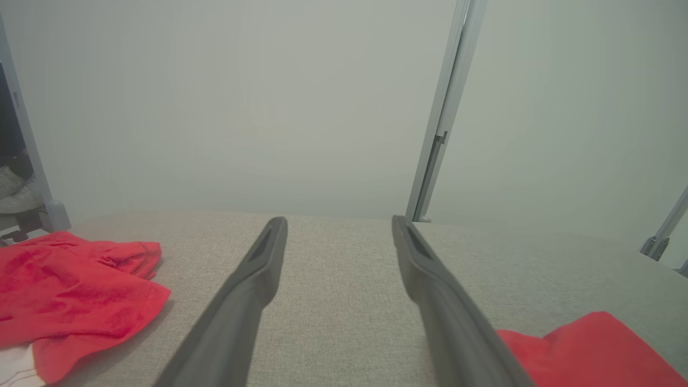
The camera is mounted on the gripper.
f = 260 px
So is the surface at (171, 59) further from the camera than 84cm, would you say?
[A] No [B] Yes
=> [A]
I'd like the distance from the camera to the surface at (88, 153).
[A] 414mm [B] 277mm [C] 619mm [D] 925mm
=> [C]
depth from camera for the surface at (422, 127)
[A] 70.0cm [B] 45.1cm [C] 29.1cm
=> [A]
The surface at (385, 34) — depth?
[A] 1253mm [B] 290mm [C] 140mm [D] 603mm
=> [D]
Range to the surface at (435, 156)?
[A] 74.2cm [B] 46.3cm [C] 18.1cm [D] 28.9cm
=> [A]
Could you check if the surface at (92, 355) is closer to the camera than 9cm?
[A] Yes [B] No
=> [B]
